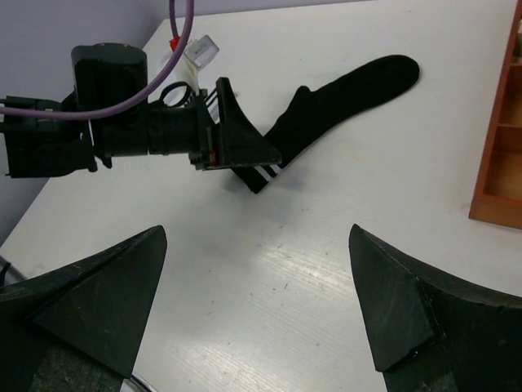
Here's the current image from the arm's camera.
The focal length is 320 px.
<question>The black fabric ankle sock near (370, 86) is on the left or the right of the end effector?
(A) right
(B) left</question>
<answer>(A)</answer>
